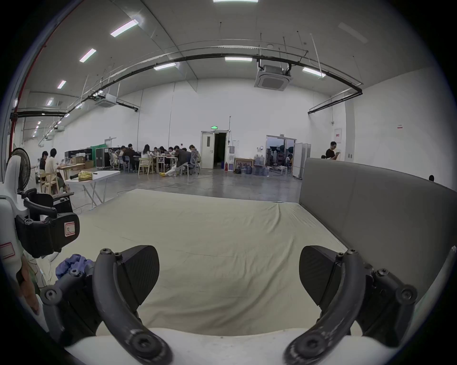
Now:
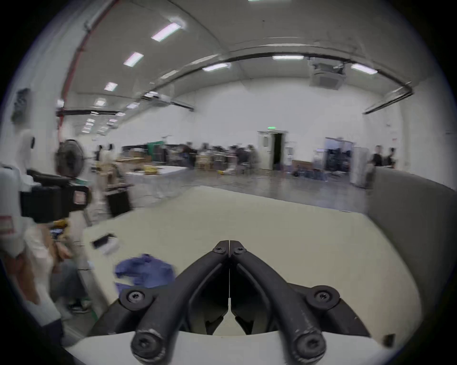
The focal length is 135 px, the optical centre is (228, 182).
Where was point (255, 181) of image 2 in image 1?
[197, 181]
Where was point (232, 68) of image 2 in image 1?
[180, 67]
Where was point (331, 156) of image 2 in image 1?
[275, 153]
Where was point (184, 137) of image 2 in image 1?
[127, 140]
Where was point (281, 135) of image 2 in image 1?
[225, 134]
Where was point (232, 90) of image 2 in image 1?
[178, 90]
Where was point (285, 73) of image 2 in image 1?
[232, 75]
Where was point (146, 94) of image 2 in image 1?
[94, 93]
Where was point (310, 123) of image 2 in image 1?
[252, 123]
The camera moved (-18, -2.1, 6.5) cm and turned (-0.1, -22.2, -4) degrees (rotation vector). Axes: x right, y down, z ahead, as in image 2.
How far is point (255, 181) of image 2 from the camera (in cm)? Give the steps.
Same point in image 1: (197, 181)
Lens distortion: small
Corrected for the turn = (197, 181) rotated by (0.1, 22.2, 4) degrees = (250, 180)
Parallax in x = 250 - 255 = -5 px, too small to triangulate
Depth: about 445.6 cm
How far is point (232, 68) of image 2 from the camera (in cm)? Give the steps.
Same point in image 1: (180, 67)
Lens distortion: too large to triangulate
Depth: about 447.3 cm
